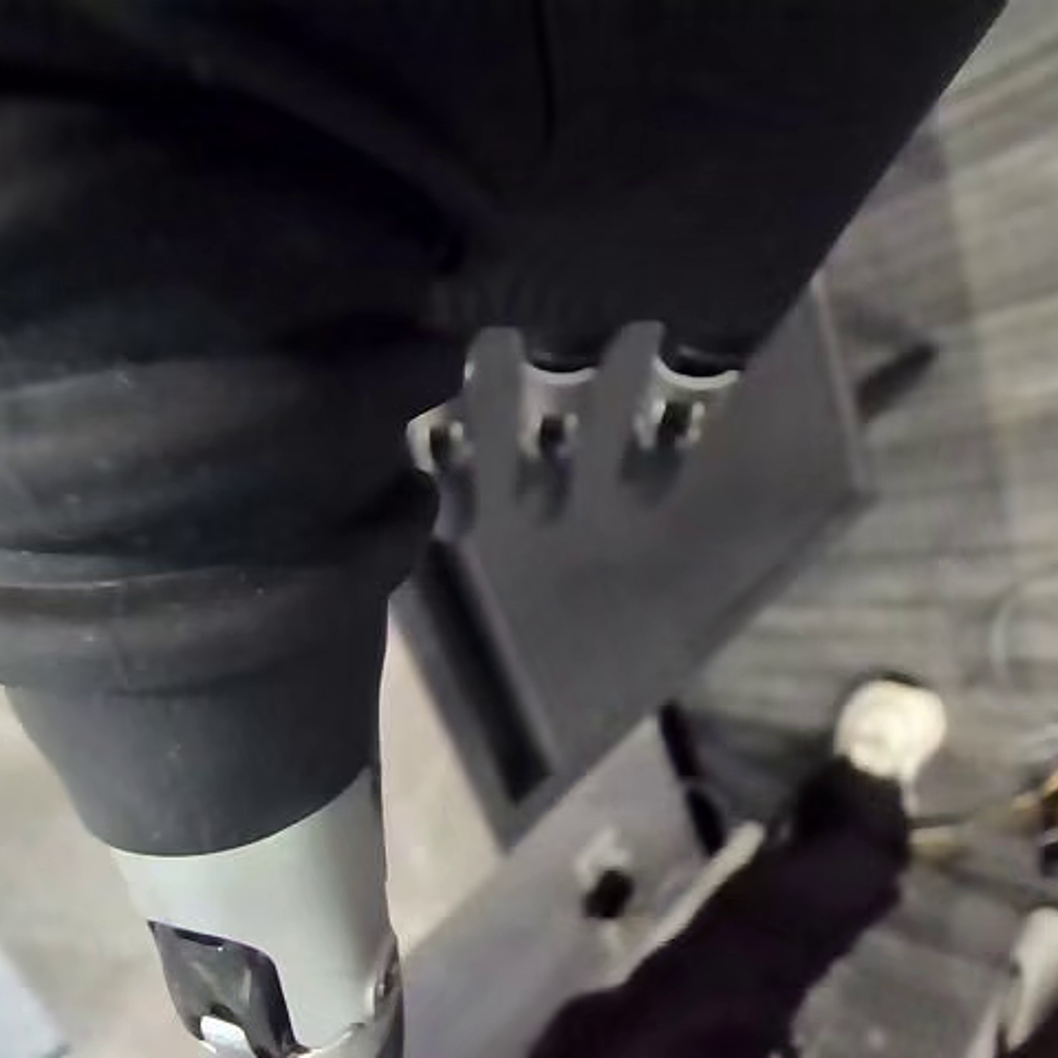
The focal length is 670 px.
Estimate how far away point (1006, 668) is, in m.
0.676
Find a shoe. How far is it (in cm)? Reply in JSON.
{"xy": [891, 724], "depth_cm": 73.9}
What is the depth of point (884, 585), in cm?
72.5
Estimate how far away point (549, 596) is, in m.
0.302
